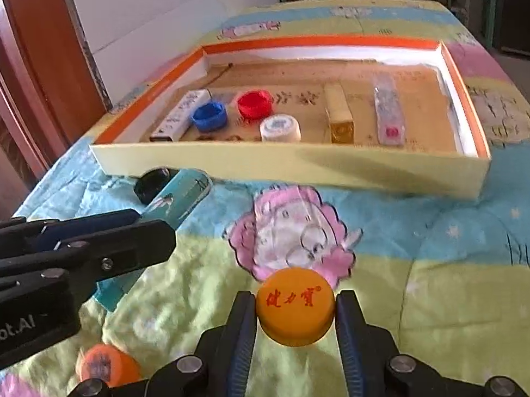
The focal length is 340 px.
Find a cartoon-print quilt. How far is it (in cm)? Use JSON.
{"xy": [507, 284], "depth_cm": 14.7}
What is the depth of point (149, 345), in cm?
14.8
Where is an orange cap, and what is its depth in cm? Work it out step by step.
Position in the image: (296, 301)
Edge pixels: (295, 267), (295, 346)
Size in pixels = 346 - 267 = 79 px
Physical size ~ 2.9 cm
Distance from the camera = focal length * physical size / size in pixels = 340 * 2.9 / 79 = 12.5 cm
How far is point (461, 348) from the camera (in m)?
0.129
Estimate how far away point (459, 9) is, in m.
1.664
